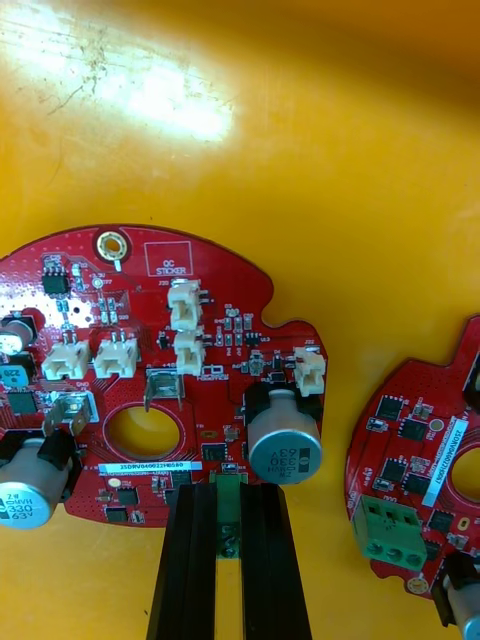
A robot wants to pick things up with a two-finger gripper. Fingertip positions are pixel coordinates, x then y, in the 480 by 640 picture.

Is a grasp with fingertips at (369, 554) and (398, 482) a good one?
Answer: Yes

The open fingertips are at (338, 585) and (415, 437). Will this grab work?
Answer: Yes

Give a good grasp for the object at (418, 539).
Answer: [[365, 561], [403, 475]]

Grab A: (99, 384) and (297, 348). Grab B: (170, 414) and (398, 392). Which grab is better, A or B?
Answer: B

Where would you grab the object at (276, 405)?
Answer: [[200, 401], [362, 403]]

